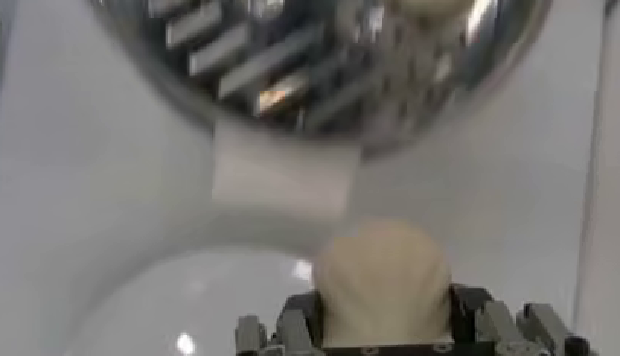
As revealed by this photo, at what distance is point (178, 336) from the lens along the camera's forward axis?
1.495ft

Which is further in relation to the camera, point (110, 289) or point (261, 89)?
point (110, 289)

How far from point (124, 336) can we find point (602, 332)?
47.7 centimetres

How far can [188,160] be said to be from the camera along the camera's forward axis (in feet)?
1.560

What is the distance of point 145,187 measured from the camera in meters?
0.468

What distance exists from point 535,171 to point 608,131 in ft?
0.303

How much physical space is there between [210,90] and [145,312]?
214mm

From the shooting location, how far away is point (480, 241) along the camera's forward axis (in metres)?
0.509

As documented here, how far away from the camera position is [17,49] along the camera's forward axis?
46.7cm

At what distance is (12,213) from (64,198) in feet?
0.138

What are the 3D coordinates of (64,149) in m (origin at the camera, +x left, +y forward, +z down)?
(0.212, 0.461, -0.024)

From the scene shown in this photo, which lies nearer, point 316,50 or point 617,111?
point 316,50

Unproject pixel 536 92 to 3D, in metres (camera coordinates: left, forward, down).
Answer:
(-0.242, 0.513, -0.092)

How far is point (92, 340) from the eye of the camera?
44.5 centimetres

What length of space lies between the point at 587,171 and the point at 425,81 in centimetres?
25.9

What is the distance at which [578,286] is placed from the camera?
510 mm

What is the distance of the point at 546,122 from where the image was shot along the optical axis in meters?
0.513

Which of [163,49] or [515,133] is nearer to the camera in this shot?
[163,49]

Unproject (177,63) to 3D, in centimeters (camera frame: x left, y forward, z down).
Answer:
(9.0, 35.9, -7.9)

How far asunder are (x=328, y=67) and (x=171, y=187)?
0.192 m

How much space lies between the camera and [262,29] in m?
0.372
